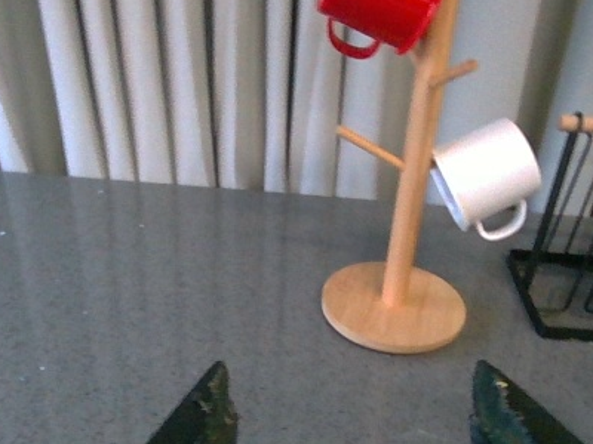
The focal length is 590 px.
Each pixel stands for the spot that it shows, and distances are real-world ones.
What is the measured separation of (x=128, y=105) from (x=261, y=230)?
0.226 metres

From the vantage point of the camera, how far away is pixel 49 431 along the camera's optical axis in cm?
38.9

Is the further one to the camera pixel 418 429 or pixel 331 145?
pixel 331 145

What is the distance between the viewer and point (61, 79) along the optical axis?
27.40 inches

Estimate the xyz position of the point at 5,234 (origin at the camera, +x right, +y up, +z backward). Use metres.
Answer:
(-0.312, -0.014, -0.627)

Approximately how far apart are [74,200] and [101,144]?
8.6 centimetres

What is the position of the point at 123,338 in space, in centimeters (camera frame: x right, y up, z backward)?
(-14.3, -9.6, -48.3)

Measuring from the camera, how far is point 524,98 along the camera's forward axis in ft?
2.212

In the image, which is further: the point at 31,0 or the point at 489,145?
the point at 31,0

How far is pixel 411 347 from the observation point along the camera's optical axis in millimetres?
476

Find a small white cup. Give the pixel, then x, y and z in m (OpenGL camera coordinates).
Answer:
(488, 175), at (0.144, 0.035, -0.448)

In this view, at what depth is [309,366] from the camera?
464 mm

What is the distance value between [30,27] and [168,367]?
1.531 feet

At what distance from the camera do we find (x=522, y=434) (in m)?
0.076

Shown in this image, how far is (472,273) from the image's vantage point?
1.994ft

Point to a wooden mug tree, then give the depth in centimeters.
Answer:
[409,190], 46.7 centimeters

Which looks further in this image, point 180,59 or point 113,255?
point 180,59

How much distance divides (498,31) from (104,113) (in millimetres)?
454

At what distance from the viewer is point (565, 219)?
707mm
